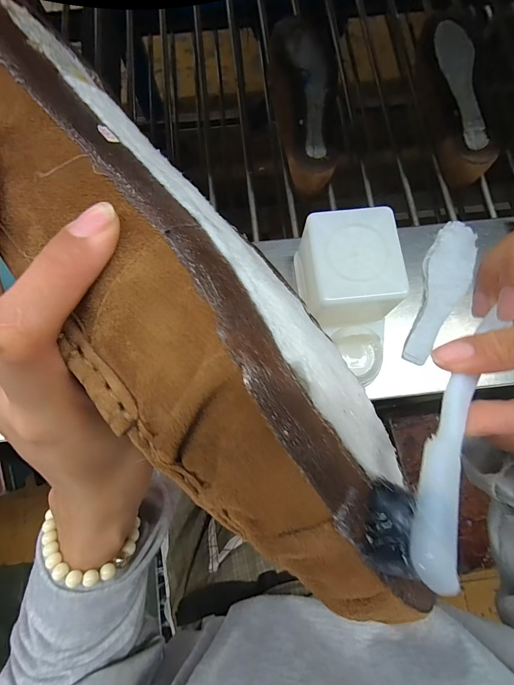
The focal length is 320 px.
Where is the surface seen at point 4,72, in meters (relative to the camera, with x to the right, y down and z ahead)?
(-0.078, -0.083, 0.098)

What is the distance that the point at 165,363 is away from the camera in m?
0.087

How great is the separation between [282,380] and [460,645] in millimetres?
232

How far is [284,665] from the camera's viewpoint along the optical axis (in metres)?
0.197

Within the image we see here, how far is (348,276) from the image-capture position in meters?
0.325

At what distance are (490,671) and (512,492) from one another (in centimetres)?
10.1

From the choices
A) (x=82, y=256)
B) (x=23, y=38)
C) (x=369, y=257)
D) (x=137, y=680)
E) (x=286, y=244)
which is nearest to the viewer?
(x=82, y=256)

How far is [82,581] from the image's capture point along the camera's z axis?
0.162 meters

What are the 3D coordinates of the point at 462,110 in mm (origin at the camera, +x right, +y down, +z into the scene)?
(310, -350, 477)

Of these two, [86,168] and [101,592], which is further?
[101,592]

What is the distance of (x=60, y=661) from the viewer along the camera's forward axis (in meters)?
0.189

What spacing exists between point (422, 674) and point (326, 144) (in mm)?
578

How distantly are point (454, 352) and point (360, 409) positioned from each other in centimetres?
4.1

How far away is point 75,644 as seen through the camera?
0.190 meters

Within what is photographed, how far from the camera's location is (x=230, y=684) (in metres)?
0.185

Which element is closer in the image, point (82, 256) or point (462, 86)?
point (82, 256)

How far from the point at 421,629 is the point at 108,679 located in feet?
0.675

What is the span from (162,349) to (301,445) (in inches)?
1.78

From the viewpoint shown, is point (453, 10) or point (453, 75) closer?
point (453, 75)

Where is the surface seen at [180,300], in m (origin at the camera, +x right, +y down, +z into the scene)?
(-0.022, -0.012, 0.092)

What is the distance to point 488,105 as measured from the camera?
0.585 meters

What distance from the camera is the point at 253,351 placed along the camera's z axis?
0.285ft

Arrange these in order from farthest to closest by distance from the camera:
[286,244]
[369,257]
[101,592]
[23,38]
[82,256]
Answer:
[286,244]
[369,257]
[101,592]
[23,38]
[82,256]
